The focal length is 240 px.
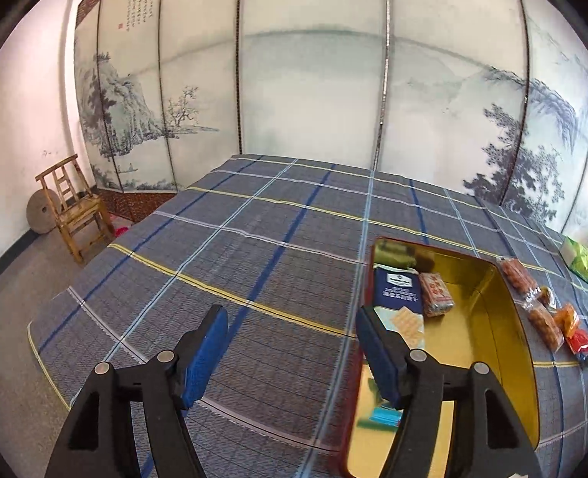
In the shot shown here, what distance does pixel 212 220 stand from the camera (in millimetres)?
369

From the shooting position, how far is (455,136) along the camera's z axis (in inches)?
22.30

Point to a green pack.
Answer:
(580, 259)

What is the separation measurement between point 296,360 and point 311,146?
72.1cm

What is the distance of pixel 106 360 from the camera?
157mm

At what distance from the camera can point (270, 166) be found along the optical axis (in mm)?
587

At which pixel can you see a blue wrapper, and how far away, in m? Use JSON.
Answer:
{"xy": [384, 417], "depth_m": 0.124}

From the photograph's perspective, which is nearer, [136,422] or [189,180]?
[136,422]

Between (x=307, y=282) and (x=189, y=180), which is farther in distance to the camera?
(x=189, y=180)

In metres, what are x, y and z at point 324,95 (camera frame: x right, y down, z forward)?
(0.097, -0.459, 0.651)

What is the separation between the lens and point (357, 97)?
2.042 feet

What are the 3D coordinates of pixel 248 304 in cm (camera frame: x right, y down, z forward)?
(-4.8, 6.8, 23.5)

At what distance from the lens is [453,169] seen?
0.627 m

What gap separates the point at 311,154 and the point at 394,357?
79.0cm

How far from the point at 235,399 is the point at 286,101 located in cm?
80.5

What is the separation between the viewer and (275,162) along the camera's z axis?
0.619 m

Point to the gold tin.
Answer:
[522, 355]

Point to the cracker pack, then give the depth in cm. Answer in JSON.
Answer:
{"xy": [398, 290], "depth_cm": 23.0}

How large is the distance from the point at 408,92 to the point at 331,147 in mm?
324

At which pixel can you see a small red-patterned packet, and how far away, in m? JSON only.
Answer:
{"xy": [436, 293], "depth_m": 0.215}

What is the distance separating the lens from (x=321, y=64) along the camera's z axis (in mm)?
591

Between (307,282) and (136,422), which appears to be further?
(307,282)
